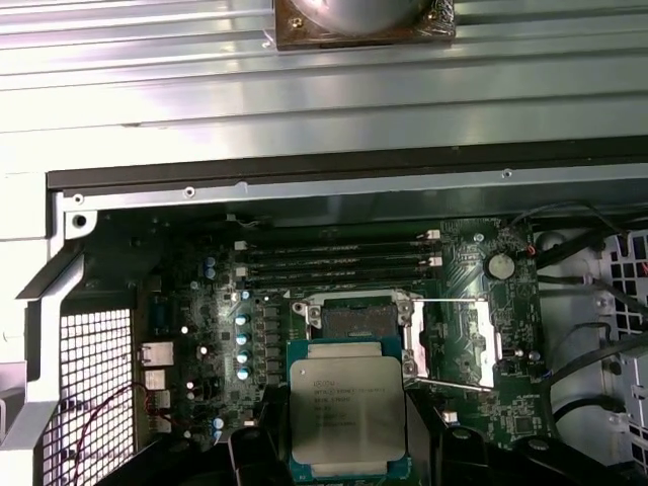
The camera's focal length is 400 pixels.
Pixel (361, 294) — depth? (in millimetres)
About 315 mm

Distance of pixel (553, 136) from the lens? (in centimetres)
About 34 cm

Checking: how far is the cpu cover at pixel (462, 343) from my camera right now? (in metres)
About 0.31 m

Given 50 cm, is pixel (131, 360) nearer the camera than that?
Yes

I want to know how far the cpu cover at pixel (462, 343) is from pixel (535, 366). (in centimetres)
About 6 cm

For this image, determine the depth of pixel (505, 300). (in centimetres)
About 31 cm

